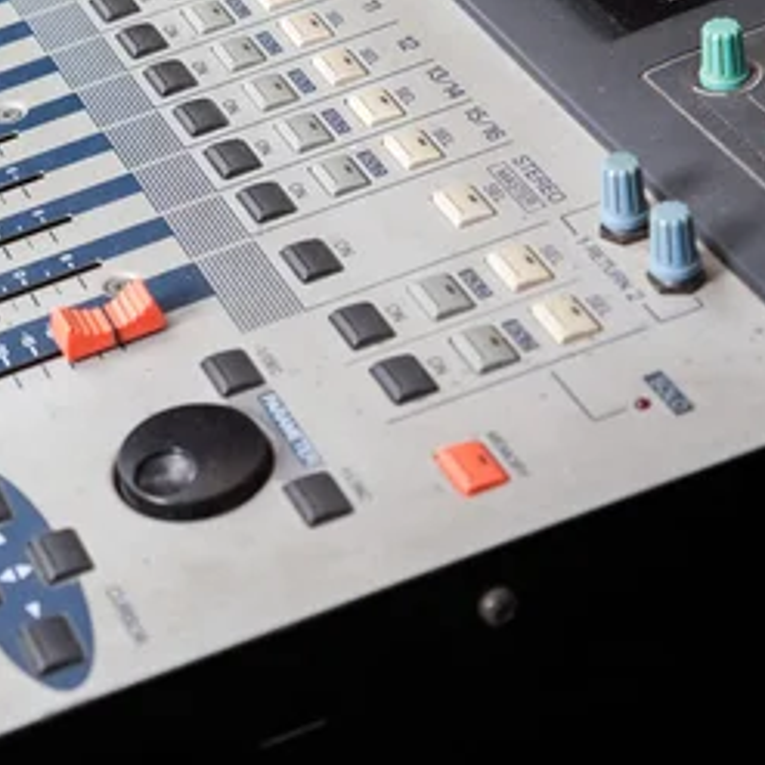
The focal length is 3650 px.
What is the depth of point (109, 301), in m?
0.972
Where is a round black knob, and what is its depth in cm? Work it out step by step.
Pixel: (193, 463)
Endpoints: (116, 478), (274, 450)
Apparent span = √((274 − 116)² + (478 − 450)²) = 160 px
True span ≈ 4.0 cm
Depth = focal length × true span ÷ apparent span = 3650 × 4.0 ÷ 160 = 91.2 cm
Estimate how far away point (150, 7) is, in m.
1.066
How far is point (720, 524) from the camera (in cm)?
90.7
